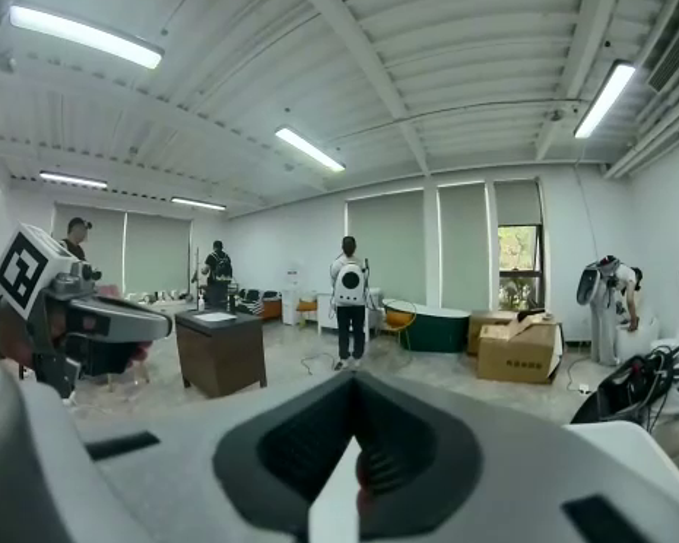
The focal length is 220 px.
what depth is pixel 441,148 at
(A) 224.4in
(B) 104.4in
(B) 104.4in
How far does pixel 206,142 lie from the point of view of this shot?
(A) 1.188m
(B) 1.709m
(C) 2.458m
(C) 2.458m
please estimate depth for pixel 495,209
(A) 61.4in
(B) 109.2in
(B) 109.2in
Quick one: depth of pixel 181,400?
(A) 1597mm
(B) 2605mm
(A) 1597mm
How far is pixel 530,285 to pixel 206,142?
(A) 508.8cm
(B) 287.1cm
(A) 508.8cm
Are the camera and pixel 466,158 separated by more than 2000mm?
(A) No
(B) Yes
(B) Yes
